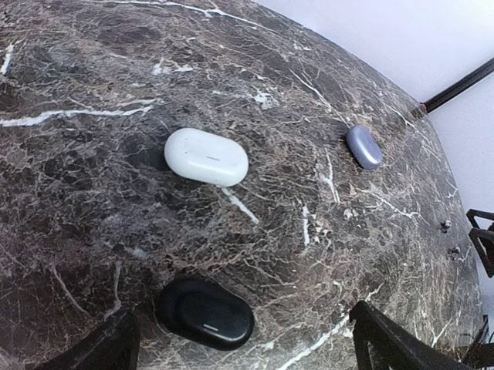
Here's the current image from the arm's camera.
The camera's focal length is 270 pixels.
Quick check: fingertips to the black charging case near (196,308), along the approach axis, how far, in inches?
~1.6 in
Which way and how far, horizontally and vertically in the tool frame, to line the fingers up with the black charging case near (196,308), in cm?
Left 2.9 cm / down 4.0 cm
